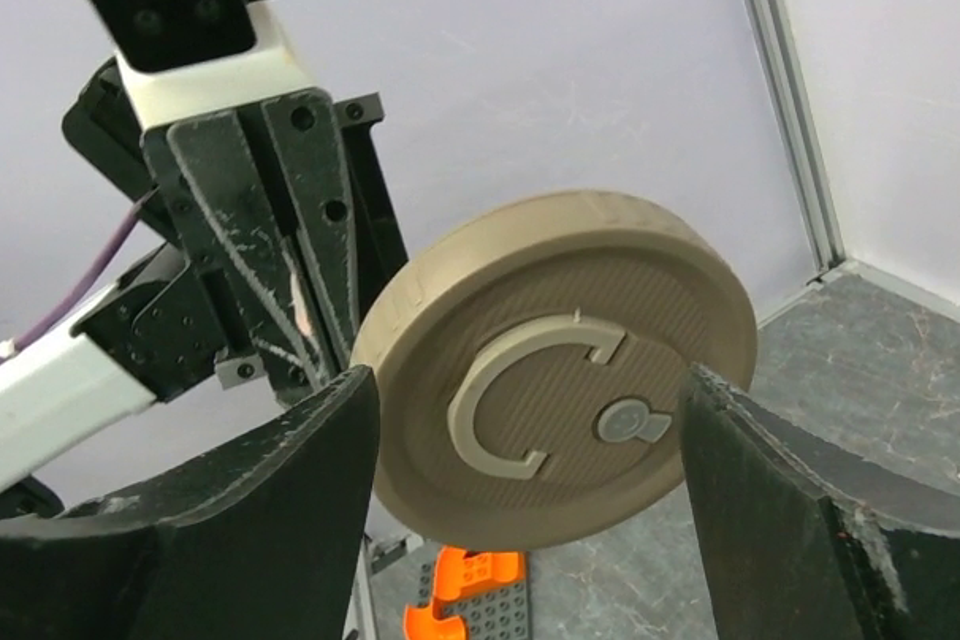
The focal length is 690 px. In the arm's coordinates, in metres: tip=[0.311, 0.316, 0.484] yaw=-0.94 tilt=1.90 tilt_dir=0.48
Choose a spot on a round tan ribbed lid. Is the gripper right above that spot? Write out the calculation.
Round tan ribbed lid: pixel (540, 325)
Going straight down, the gripper lands: below the picture
Gap right in the picture ≈ 0.002 m
Gap up in the picture ≈ 0.023 m
Picture right, in the arm's axes = (cos(yaw), sin(yaw)) = (cos(-0.94), sin(-0.94)) = (0.590, -0.808)
Picture up, in the arm's axes = (-sin(yaw), cos(yaw)) = (0.808, 0.590)
Move = gap right × picture right + gap up × picture up = 0.002 × (0.590, -0.808) + 0.023 × (0.808, 0.590) = (0.020, 0.012) m
New position = tip + move = (0.311, 0.316) + (0.020, 0.012) = (0.331, 0.328) m
Distance to move = √(0.020² + 0.012²) = 0.023 m
Lined up (within 0.02 m)? 0.023 ≥ 0.02, so no
